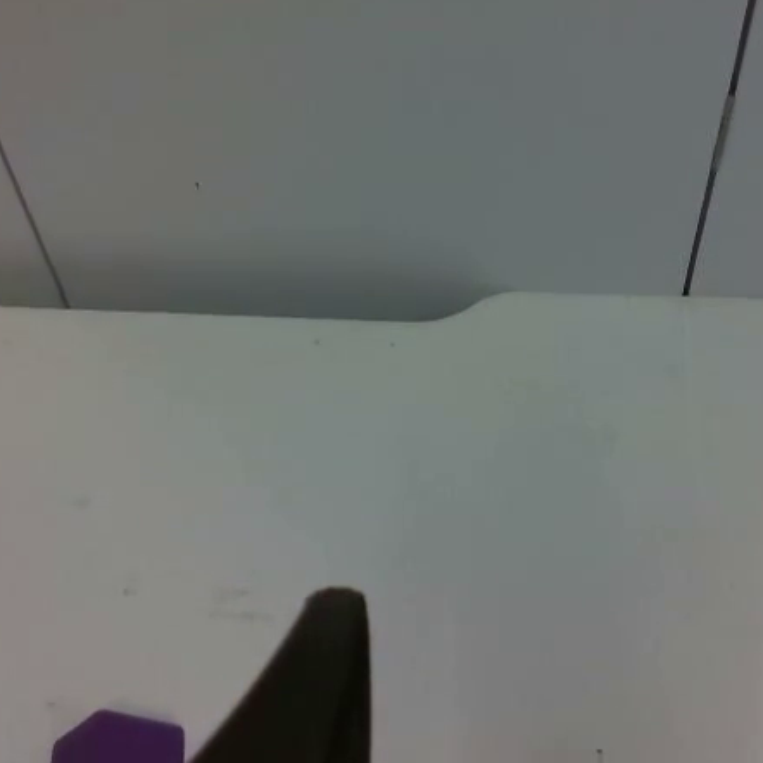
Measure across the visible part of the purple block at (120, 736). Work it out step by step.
True span ≈ 5.5 cm
Edges: (63, 736), (183, 736)
Apparent span = 183 − 63 = 120 px
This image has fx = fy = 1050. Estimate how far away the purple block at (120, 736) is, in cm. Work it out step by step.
Distance = focal length × true span ÷ apparent span = 1050 × 5.5 ÷ 120 = 48.1 cm
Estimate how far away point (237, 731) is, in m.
0.084
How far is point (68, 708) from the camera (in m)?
0.492
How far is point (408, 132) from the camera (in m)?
0.580
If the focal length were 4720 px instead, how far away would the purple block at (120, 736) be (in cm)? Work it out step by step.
Distance = focal length × true span ÷ apparent span = 4720 × 5.5 ÷ 120 = 216.3 cm
